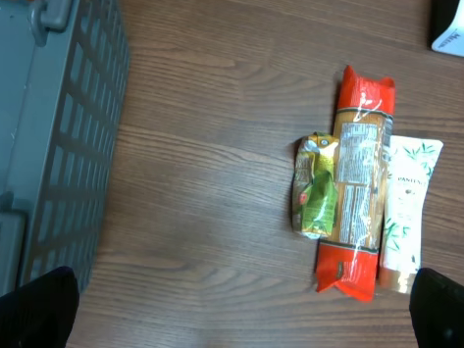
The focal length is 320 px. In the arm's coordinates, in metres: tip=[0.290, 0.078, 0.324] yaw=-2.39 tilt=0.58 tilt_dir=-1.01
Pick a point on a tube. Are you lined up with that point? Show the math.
Tube: at (416, 152)
Where the gripper would land: (207, 225)
Offset right in the picture ~ 0.285 m
Offset up in the picture ~ 0.103 m
Picture right, in the arm's axes = (cos(yaw), sin(yaw)) = (cos(-2.39), sin(-2.39)) = (-0.731, -0.683)
Picture up, in the arm's axes = (-sin(yaw), cos(yaw)) = (0.683, -0.731)
Move = offset right * picture right + offset up * picture up = 0.285 * (-0.731, -0.683) + 0.103 * (0.683, -0.731) = (-0.138, -0.270) m
New position = tip + move = (0.290, 0.078) + (-0.138, -0.270) = (0.152, -0.192) m
Length of the move = sqrt((-0.138)**2 + (-0.270)**2) = 0.303 m
Lined up (within 0.02 m)? 0.303 >= 0.02, so no
